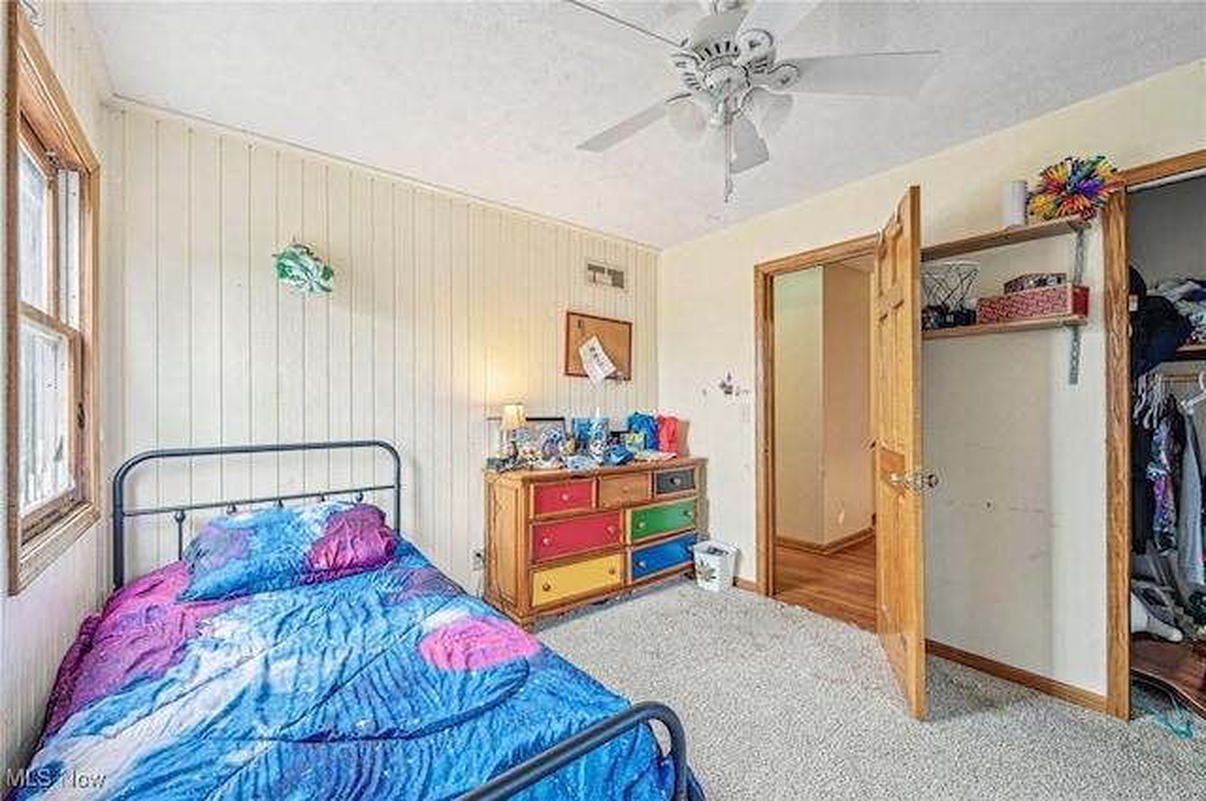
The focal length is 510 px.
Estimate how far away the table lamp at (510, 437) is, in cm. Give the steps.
Endpoints: (513, 402), (513, 463)
True size: about 36.7 cm
Apparent size = 463 - 402 = 61 px
Distance from the camera = focal length * true size / apparent size = 510 * 36.7 / 61 = 306.8 cm
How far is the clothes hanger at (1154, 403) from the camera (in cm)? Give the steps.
Endpoints: (1159, 373), (1153, 427)
True size: about 24.8 cm
Apparent size = sqrt((1159 - 1153)^2 + (427 - 373)^2) = 54 px
Distance from the camera = focal length * true size / apparent size = 510 * 24.8 / 54 = 234.2 cm
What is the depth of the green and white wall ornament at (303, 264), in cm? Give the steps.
Endpoints: (272, 255), (333, 283)
True size: about 32.0 cm
Apparent size = sqrt((333 - 272)^2 + (283 - 255)^2) = 67 px
Distance from the camera = focal length * true size / apparent size = 510 * 32.0 / 67 = 243.6 cm
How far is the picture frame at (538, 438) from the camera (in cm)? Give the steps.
Endpoints: (516, 435), (563, 435)
True size: about 31.4 cm
Apparent size = 563 - 516 = 47 px
Distance from the camera = focal length * true size / apparent size = 510 * 31.4 / 47 = 340.7 cm
